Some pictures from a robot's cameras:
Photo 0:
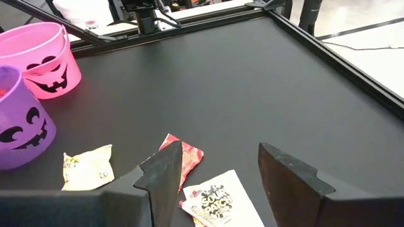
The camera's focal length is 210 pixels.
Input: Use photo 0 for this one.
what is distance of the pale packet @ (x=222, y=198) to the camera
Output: 259 millimeters
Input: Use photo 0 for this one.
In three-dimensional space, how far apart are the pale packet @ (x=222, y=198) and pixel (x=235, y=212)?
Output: 22 millimeters
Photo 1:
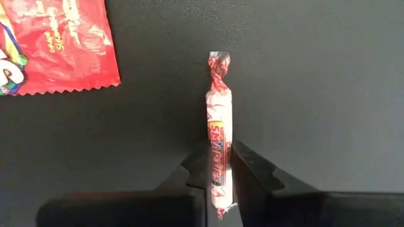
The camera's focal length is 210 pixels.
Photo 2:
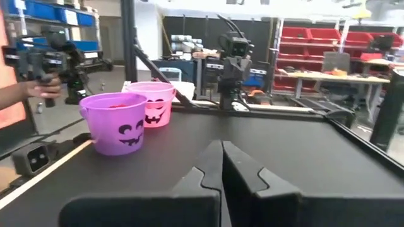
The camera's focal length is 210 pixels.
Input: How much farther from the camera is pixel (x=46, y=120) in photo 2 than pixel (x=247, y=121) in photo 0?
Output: 2556 millimeters
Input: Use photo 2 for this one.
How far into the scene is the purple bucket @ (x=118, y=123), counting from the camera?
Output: 426 millimeters
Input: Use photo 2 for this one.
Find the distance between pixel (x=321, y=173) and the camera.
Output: 425 millimeters
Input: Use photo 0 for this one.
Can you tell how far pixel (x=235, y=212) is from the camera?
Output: 247 millimeters
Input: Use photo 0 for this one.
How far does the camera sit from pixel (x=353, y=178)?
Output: 267 millimeters
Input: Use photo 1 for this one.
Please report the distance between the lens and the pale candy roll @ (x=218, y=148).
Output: 97 millimeters
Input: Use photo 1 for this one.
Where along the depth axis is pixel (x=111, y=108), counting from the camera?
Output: 98 millimeters
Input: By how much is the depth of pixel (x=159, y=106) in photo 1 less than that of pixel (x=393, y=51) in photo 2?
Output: 3355 millimeters
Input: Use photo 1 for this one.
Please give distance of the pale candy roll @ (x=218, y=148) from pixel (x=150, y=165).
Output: 38 millimeters
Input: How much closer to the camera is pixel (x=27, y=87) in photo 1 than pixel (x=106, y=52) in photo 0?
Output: 482 millimeters
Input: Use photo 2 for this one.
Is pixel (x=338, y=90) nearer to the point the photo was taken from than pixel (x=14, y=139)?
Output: no
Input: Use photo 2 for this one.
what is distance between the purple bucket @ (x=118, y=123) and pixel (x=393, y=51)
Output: 4687 millimeters
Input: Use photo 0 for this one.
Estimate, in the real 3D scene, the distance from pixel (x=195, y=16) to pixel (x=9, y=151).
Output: 569 millimeters
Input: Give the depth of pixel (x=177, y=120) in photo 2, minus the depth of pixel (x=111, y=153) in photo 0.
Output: 354 millimeters
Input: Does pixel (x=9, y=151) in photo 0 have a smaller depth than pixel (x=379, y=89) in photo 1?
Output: no
